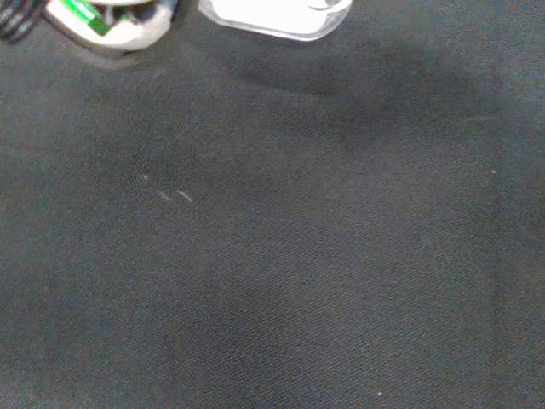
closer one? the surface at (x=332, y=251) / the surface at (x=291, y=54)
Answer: The closer one is the surface at (x=332, y=251).
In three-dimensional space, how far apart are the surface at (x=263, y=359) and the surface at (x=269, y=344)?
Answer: Estimated: 0.4 cm.
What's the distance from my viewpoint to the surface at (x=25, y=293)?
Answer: Depth: 15.0 cm.
